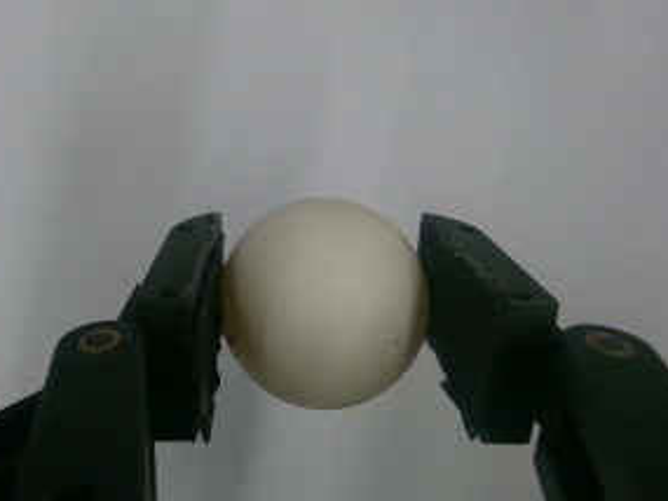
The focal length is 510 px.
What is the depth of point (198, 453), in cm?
21.3
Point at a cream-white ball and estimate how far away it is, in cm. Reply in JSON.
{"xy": [326, 303], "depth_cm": 7.6}
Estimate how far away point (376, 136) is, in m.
0.218
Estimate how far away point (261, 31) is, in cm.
22.8
